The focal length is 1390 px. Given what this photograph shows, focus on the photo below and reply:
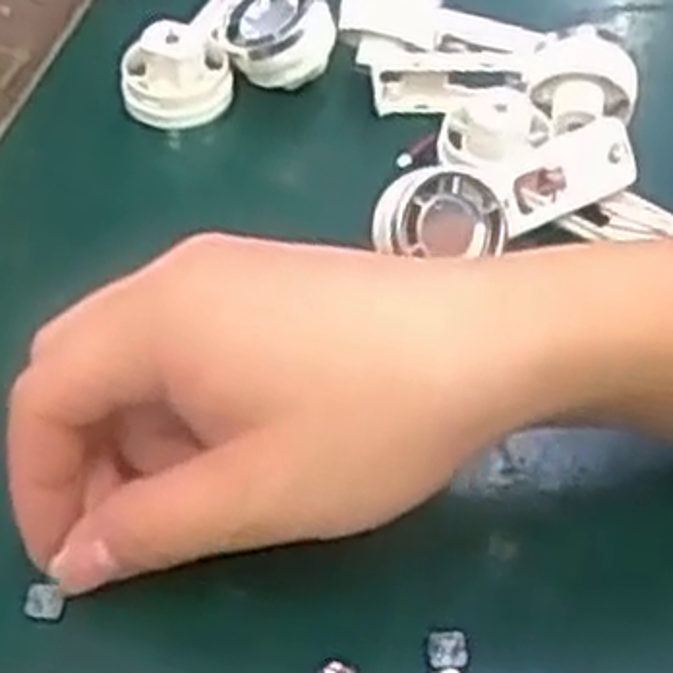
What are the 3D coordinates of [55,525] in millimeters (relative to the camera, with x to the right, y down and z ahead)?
(-75, 51, 371)

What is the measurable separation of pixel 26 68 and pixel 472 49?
16.8 centimetres

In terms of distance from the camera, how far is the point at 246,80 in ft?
1.680

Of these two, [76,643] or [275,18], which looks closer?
[76,643]

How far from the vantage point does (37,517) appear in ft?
1.215

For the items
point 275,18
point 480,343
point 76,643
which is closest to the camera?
point 480,343

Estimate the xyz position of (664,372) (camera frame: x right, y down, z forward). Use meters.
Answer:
(0.080, 0.009, 0.341)

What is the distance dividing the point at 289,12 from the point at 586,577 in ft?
0.762

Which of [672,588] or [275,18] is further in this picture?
[275,18]

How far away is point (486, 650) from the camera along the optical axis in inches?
14.63

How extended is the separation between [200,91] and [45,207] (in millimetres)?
69

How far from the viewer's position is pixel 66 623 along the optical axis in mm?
375

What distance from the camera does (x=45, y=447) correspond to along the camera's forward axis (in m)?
0.363

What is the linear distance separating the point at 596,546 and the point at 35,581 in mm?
158

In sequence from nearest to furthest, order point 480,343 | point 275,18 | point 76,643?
point 480,343 → point 76,643 → point 275,18

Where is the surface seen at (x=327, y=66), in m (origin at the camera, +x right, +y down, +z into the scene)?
(-0.003, -0.098, 0.513)

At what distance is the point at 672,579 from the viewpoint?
0.389 meters

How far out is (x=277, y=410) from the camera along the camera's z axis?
1.107ft

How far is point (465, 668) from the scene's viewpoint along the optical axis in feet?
1.206

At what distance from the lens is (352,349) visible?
0.333 metres

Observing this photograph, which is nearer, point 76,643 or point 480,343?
point 480,343

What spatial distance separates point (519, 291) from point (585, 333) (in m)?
0.019

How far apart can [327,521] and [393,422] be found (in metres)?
0.031
